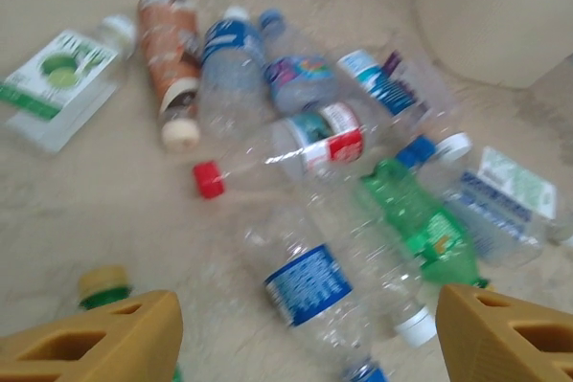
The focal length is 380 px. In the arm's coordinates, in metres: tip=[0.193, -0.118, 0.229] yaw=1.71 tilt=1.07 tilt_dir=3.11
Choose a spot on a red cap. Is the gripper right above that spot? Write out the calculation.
Red cap: pixel (207, 174)
Spot straight below the gripper: (215, 374)
Gap right in the picture ≈ -0.030 m
Gap up in the picture ≈ 0.145 m
Picture right, in the arm's axes = (cos(yaw), sin(yaw)) = (cos(1.71), sin(1.71)) = (-0.139, 0.990)
Picture up, in the arm's axes = (-sin(yaw), cos(yaw)) = (-0.990, -0.139)
Move = gap right × picture right + gap up × picture up = -0.030 × (-0.139, 0.990) + 0.145 × (-0.990, -0.139) = (-0.139, -0.050) m
Target = tip + move = (0.193, -0.118) + (-0.139, -0.050) = (0.054, -0.168) m
Length of the move = √((-0.139)² + (-0.050)²) = 0.148 m
Lined up (within 0.02 m)? 0.148 ≥ 0.02, so no
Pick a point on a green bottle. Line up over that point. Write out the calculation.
Green bottle: pixel (105, 284)
Spot straight below the gripper: (215, 374)
Gap right in the picture ≈ -0.082 m
Gap up in the picture ≈ 0.047 m
Picture right, in the arm's axes = (cos(yaw), sin(yaw)) = (cos(1.71), sin(1.71)) = (-0.139, 0.990)
Picture up, in the arm's axes = (-sin(yaw), cos(yaw)) = (-0.990, -0.139)
Move = gap right × picture right + gap up × picture up = -0.082 × (-0.139, 0.990) + 0.047 × (-0.990, -0.139) = (-0.035, -0.088) m
Target = tip + move = (0.193, -0.118) + (-0.035, -0.088) = (0.158, -0.206) m
Length of the move = √((-0.035)² + (-0.088)²) = 0.095 m
Lined up to begin with (within 0.02 m)? 0.095 ≥ 0.02, so no
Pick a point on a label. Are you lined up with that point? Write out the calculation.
Label: pixel (309, 283)
Spot straight below the gripper: (215, 374)
Gap right in the picture ≈ 0.054 m
Gap up in the picture ≈ 0.056 m
Picture right, in the arm's axes = (cos(yaw), sin(yaw)) = (cos(1.71), sin(1.71)) = (-0.139, 0.990)
Picture up, in the arm's axes = (-sin(yaw), cos(yaw)) = (-0.990, -0.139)
Move = gap right × picture right + gap up × picture up = 0.054 × (-0.139, 0.990) + 0.056 × (-0.990, -0.139) = (-0.063, 0.046) m
Target = tip + move = (0.193, -0.118) + (-0.063, 0.046) = (0.130, -0.072) m
Length of the move = √((-0.063)² + 0.046²) = 0.078 m
Lined up (within 0.02 m)? 0.078 ≥ 0.02, so no
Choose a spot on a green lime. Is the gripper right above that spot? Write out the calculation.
Green lime: pixel (62, 78)
Spot straight below the gripper: (215, 374)
Gap right in the picture ≈ -0.163 m
Gap up in the picture ≈ 0.213 m
Picture right, in the arm's axes = (cos(yaw), sin(yaw)) = (cos(1.71), sin(1.71)) = (-0.139, 0.990)
Picture up, in the arm's axes = (-sin(yaw), cos(yaw)) = (-0.990, -0.139)
Move = gap right × picture right + gap up × picture up = -0.163 × (-0.139, 0.990) + 0.213 × (-0.990, -0.139) = (-0.188, -0.191) m
Target = tip + move = (0.193, -0.118) + (-0.188, -0.191) = (0.005, -0.309) m
Length of the move = √((-0.188)² + (-0.191)²) = 0.268 m
Lined up (within 0.02 m)? 0.268 ≥ 0.02, so no
